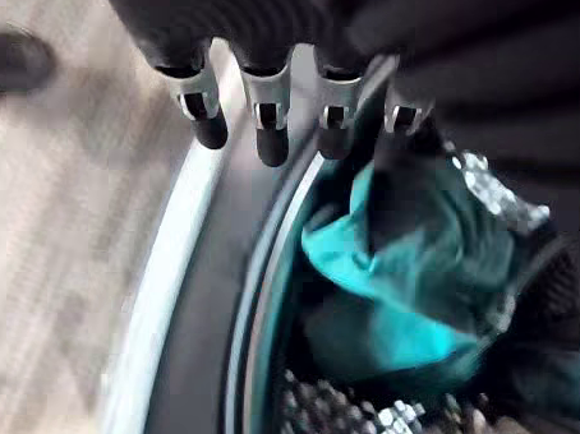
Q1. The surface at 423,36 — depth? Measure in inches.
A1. 2.1 inches or so.

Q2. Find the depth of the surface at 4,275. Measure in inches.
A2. 21.3 inches from the camera.

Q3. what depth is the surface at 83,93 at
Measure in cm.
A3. Approximately 55.4 centimeters.

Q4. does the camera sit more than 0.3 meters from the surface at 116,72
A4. yes

